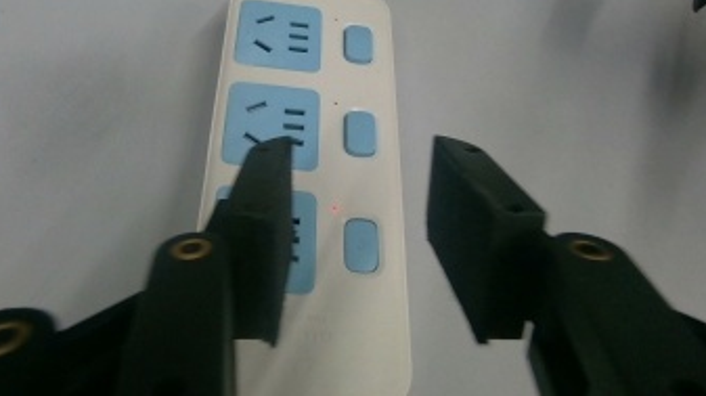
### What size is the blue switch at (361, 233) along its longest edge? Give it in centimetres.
1.7cm

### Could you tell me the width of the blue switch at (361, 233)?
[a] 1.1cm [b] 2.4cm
a

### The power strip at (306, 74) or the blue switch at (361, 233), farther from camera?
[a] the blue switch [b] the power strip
b

